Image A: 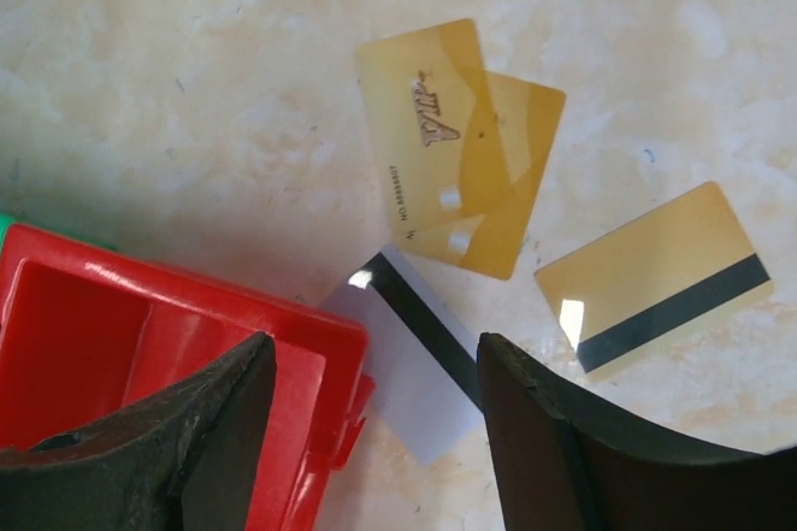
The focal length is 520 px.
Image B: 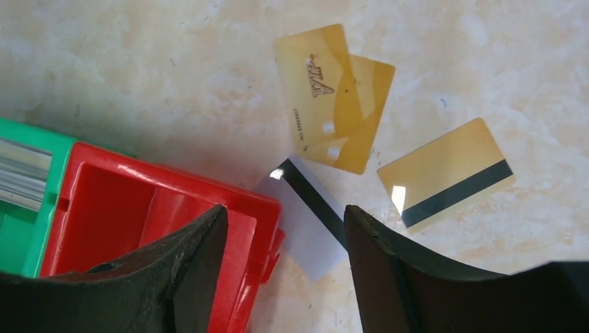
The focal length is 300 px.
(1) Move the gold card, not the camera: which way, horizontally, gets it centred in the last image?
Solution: left
